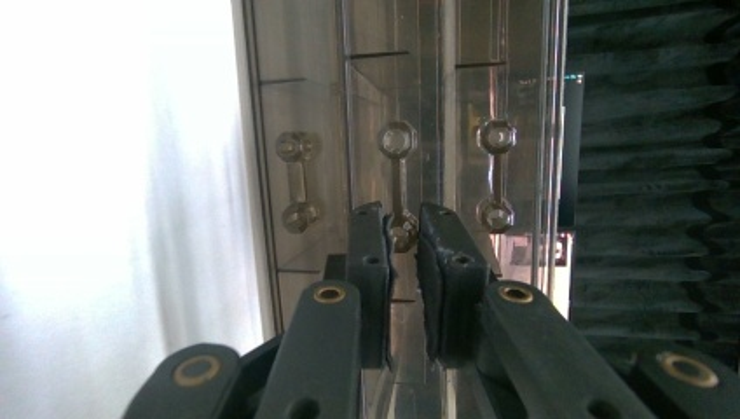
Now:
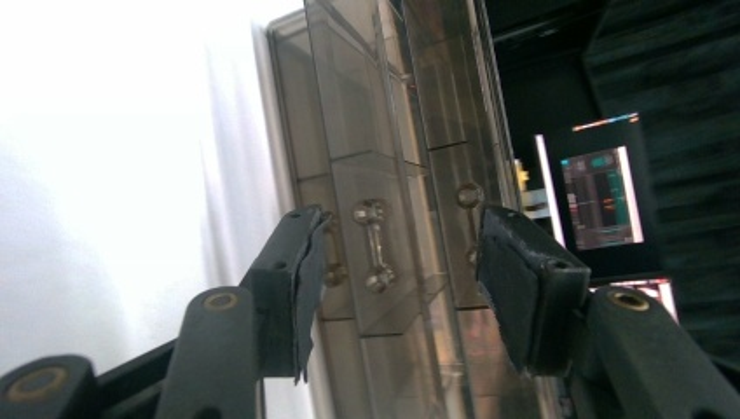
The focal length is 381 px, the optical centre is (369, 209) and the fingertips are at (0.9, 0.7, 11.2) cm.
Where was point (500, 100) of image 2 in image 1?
[563, 12]
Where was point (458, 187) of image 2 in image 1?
[487, 123]
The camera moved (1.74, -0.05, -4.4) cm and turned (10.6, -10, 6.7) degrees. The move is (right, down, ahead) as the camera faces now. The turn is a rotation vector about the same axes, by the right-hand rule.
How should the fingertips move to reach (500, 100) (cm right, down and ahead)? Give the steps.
In image 1: (563, 12)
Lens distortion: small
With the camera's turn undone = (563, 12) rotated by (-10.6, 10, -6.7) degrees = (612, 55)
Shift in x = 612 − 500 = 112 px
Pixels from centre = 612 − 369 = 243 px
Depth = (focal length × move right − pixels from centre × move ahead) ÷ shift = (381 × 1.74 − 243 × (-4.4)) ÷ 112 = (662.94 − (-1069.2)) ÷ 112 = 1732.14 ÷ 112 = 15.5 cm
Right of the camera = (x − centre x) × depth ÷ focal length = (500 − 369) × 15.5 ÷ 381 = 5.3 cm
Down from the camera = (y − centre y) × depth ÷ focal length = (100 − 209) × 15.5 ÷ 381 = -4.4 cm
Offset = (right, down, depth) − fingertips = (5.3, -4.4, 15.5) − (0.9, 0.7, 11.2) = (4.4, -5.1, 4.3) cm
Between the fingers? no
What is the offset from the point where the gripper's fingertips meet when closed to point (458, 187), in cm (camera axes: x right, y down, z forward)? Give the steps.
In image 1: (487, 123)
Lens distortion: small
With the camera's turn undone = (487, 123) rotated by (-10.6, 10, -6.7) degrees = (553, 174)
Shift in x = 553 − 458 = 95 px
Pixels from centre = 553 − 369 = 184 px
Depth = (focal length × move right − pixels from centre × move ahead) ÷ shift = (381 × 1.74 − 184 × (-4.4)) ÷ 95 = (662.94 − (-809.6)) ÷ 95 = 1472.54 ÷ 95 = 15.5 cm
Right of the camera = (x − centre x) × depth ÷ focal length = (458 − 369) × 15.5 ÷ 381 = 3.6 cm
Down from the camera = (y − centre y) × depth ÷ focal length = (187 − 209) × 15.5 ÷ 381 = -0.9 cm
Offset = (right, down, depth) − fingertips = (3.6, -0.9, 15.5) − (0.9, 0.7, 11.2) = (2.7, -1.6, 4.3) cm
Between the fingers? no
